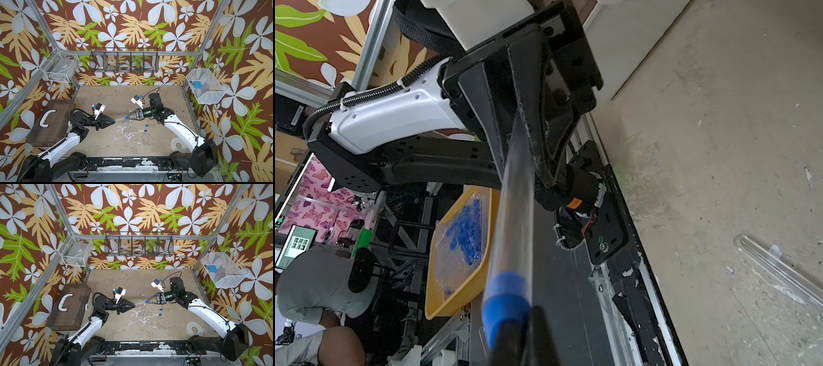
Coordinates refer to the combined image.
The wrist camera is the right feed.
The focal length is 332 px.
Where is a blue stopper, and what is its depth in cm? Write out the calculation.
Position in the image: (507, 296)
Edges: (482, 313), (530, 304)
Size in the image = √((530 − 482)² + (313 − 304)²) = 49 px
Actual size ≈ 1.4 cm
Distance from the camera = focal length × actual size ÷ size in the image = 332 × 1.4 ÷ 49 = 9.5 cm
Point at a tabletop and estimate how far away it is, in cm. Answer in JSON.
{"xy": [814, 21], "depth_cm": 33.4}
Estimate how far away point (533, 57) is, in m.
0.188
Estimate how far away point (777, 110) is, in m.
0.338
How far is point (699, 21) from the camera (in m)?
0.474
